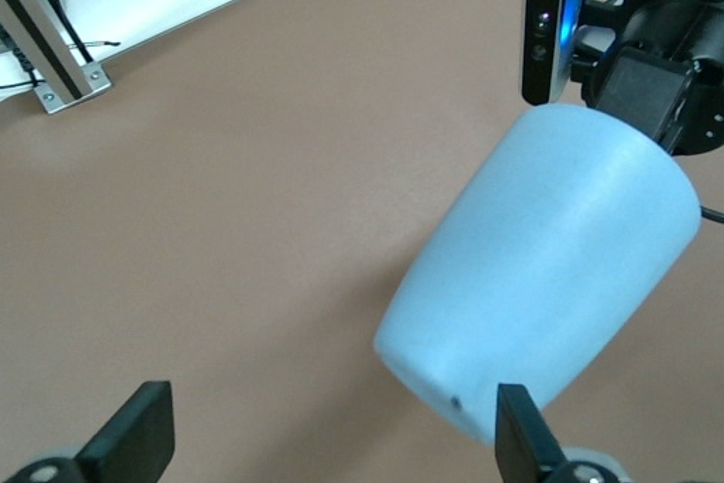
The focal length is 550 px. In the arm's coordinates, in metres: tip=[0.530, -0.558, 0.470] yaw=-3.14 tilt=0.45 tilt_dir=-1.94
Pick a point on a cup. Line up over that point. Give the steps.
Cup: pixel (548, 253)
Spot straight below the gripper: (289, 402)
Offset right in the image ~ 0.079 m
Offset up in the image ~ 0.054 m
Image right, in the arm's axes = (cos(yaw), sin(yaw)) = (cos(-3.14), sin(-3.14)) = (-1.000, -0.002)
Image up, in the arm's axes = (-sin(yaw), cos(yaw)) = (0.002, -1.000)
Move = offset right * image right + offset up * image up = 0.079 * (-1.000, -0.002) + 0.054 * (0.002, -1.000) = (-0.079, -0.054) m
Goal = tip + move = (0.530, -0.558) + (-0.079, -0.054) = (0.451, -0.612) m
Length of the move = sqrt((-0.079)**2 + (-0.054)**2) = 0.096 m
Lined up already (within 0.02 m)? 0.096 >= 0.02, so no
